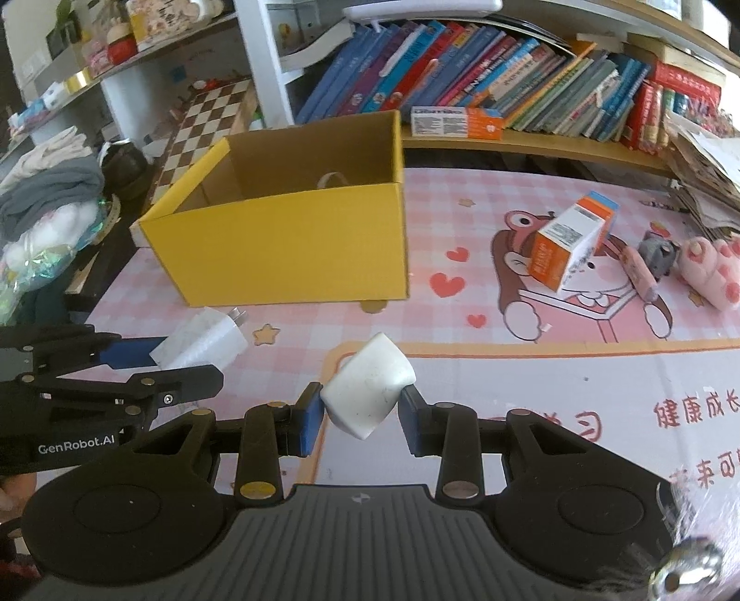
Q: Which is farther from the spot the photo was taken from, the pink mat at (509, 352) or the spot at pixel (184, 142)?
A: The spot at pixel (184, 142)
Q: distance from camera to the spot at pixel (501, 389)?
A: 24.3 centimetres
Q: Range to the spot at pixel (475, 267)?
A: 33.6 centimetres
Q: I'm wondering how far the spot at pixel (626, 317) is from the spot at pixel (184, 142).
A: 67.0 centimetres
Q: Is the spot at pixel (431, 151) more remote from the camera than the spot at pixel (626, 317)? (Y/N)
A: Y
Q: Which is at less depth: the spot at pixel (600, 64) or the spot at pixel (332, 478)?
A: The spot at pixel (332, 478)
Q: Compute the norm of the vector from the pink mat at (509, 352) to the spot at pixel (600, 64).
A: 53.7 centimetres
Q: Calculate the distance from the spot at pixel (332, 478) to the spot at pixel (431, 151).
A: 52.9 centimetres
